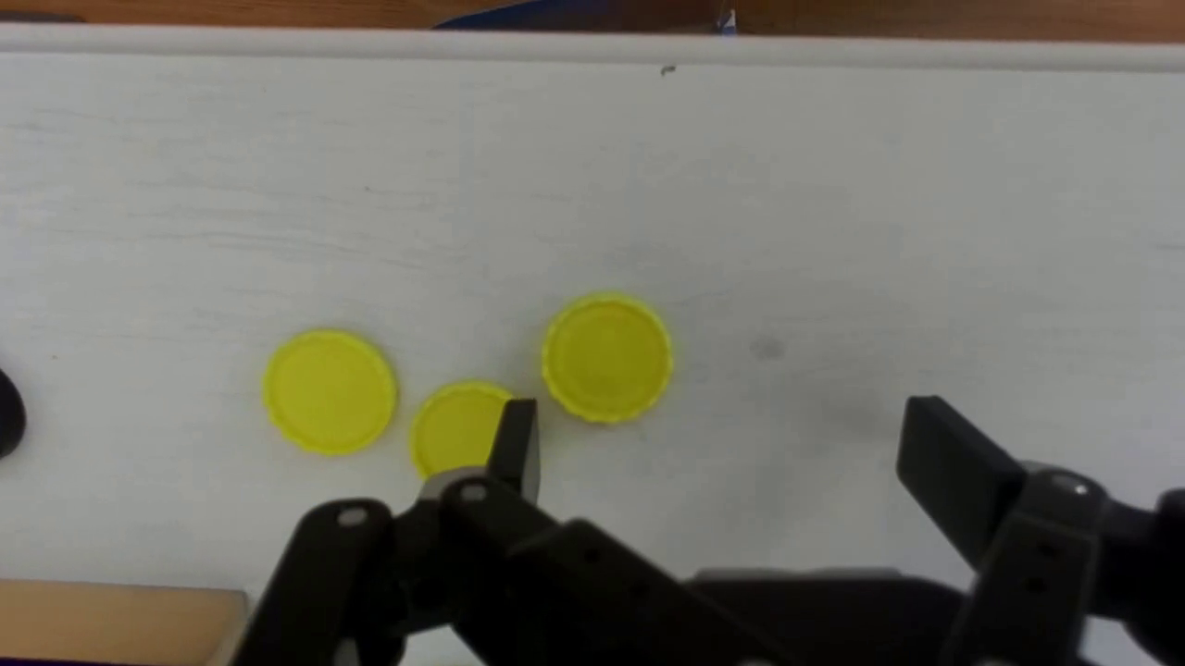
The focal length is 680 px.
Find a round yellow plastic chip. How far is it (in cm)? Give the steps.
Location: (330, 389)
Opposite edges: (270, 362), (388, 421)
Apparent size = sqrt((388 - 270)^2 + (421 - 362)^2) = 132 px
Real size: about 3.2 cm
Depth = focal length * real size / apparent size = 680 * 3.2 / 132 = 16.5 cm
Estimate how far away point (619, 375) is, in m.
0.166
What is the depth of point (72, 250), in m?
0.162
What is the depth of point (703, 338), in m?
0.167
